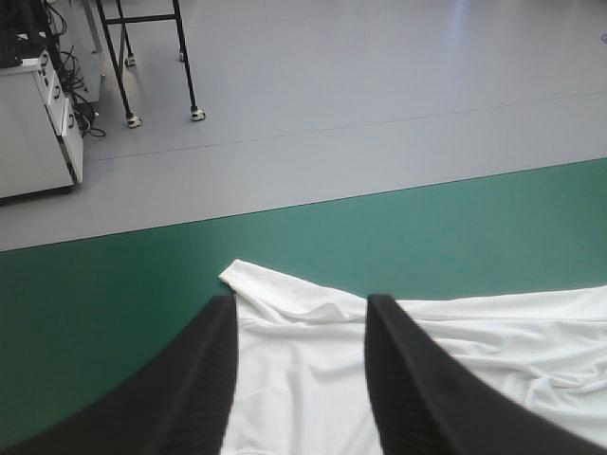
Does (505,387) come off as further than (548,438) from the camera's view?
Yes

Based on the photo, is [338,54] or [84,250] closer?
[84,250]

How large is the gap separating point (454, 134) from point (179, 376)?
2.40 meters

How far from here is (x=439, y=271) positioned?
64.7cm

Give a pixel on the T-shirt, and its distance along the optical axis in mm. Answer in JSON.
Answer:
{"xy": [313, 378], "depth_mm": 508}

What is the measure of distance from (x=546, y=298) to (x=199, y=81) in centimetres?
263.0

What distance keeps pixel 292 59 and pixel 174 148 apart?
1243 millimetres

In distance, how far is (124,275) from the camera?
0.65 m

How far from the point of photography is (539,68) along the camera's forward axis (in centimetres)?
293.0

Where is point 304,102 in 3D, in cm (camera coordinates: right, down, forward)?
(3.0, -57.2, 263.7)

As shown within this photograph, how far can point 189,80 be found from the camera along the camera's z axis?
2532 millimetres

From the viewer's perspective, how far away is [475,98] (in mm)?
2629

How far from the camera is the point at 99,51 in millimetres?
2968

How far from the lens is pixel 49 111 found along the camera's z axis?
182.8 centimetres

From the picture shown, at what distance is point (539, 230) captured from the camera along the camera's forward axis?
71.6 centimetres

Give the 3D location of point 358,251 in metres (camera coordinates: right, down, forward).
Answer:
(0.086, 0.069, 0.682)

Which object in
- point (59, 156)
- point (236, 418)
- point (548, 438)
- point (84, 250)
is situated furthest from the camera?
point (59, 156)

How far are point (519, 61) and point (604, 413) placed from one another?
9.829ft
